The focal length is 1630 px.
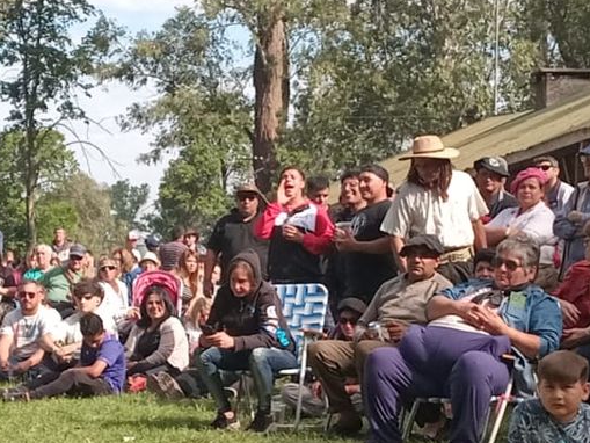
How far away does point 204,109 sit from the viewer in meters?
39.7

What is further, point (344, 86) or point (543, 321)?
point (344, 86)

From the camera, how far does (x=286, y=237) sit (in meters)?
10.3

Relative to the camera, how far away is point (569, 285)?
8.15 meters

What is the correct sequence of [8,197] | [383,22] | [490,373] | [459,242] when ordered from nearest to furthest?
[490,373], [459,242], [383,22], [8,197]

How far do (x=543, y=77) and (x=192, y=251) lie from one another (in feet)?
60.9

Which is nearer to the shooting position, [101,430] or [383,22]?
[101,430]

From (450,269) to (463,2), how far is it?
30.2 meters

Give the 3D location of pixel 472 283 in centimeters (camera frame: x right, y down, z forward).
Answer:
(88, 31, 816)

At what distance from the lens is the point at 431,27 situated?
127 ft

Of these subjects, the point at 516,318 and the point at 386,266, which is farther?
the point at 386,266

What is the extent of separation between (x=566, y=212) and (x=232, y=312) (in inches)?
82.3

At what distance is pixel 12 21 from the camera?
51329 millimetres

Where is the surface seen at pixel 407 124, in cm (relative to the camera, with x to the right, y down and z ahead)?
(269, -232, 3948)

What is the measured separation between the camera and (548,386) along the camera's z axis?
566 centimetres

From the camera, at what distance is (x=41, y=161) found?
2135 inches

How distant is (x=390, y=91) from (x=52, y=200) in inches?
1465

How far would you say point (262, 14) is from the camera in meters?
33.6

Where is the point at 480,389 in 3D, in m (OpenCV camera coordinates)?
(0.85, 0.77, 7.49)

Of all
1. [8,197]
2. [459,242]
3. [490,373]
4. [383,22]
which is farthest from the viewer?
[8,197]

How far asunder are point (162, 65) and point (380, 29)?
5648 mm

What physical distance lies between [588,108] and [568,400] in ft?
57.1

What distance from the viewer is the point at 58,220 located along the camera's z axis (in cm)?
7618
